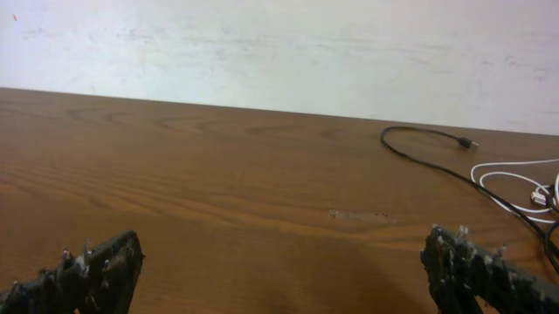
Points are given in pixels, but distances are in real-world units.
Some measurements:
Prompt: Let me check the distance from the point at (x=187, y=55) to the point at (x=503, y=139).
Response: 64.9 centimetres.

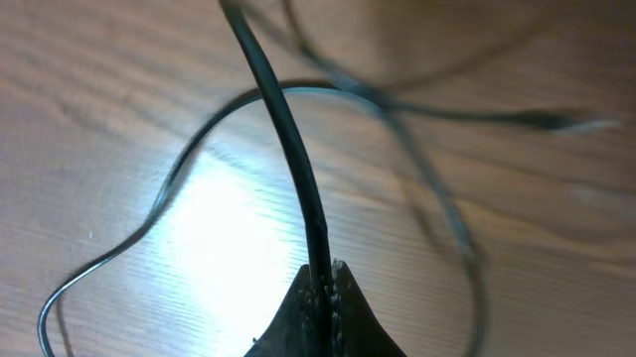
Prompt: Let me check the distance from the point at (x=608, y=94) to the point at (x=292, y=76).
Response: 17.9 centimetres.

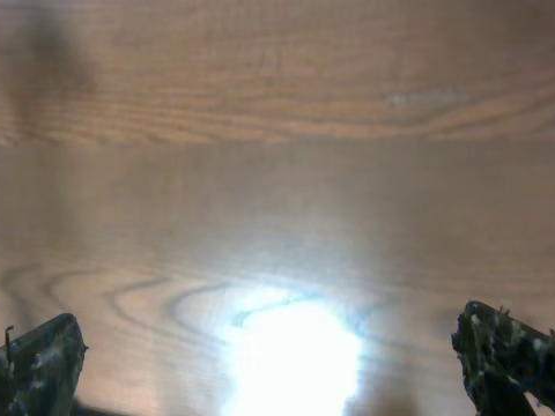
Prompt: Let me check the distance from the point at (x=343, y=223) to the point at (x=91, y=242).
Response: 35.2 centimetres.

